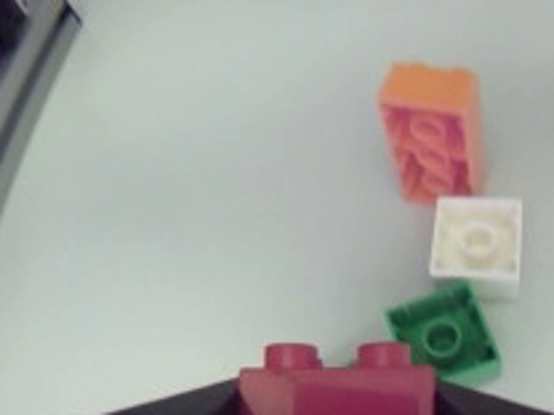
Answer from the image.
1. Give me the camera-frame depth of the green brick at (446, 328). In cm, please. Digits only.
19.6
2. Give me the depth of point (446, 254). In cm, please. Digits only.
21.4
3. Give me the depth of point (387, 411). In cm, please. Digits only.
10.1
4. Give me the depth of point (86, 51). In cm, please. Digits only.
40.0
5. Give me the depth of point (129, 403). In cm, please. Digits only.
24.3
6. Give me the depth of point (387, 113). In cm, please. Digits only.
20.6
